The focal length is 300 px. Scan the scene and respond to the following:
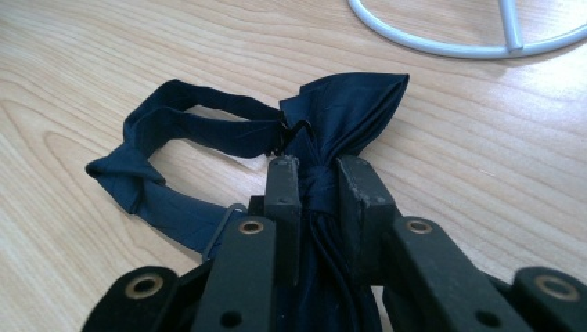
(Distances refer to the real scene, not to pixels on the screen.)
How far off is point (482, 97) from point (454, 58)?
2.5cm

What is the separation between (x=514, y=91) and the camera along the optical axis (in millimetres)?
126

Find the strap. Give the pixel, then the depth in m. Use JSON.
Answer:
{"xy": [187, 118], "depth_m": 0.119}

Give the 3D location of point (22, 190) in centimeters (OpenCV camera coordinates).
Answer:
(-12.4, 1.1, 13.7)

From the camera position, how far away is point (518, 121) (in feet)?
0.390

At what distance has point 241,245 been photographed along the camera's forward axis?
0.064m

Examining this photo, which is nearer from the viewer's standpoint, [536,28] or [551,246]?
[551,246]

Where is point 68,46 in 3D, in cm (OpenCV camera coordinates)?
(-14.5, -7.7, 19.3)

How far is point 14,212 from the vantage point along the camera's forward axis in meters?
0.131

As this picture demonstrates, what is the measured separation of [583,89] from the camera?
122 mm

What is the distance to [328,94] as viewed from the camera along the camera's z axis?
109 mm

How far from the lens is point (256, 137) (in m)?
0.109

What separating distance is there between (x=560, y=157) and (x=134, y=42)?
222 millimetres

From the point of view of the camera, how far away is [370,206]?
7.2 centimetres

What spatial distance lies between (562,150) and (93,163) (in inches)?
7.05

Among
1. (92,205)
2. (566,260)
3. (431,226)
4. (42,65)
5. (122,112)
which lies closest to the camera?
(431,226)

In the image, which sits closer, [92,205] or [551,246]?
[551,246]

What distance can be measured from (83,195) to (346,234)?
4.58 inches

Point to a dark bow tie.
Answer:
(346, 109)
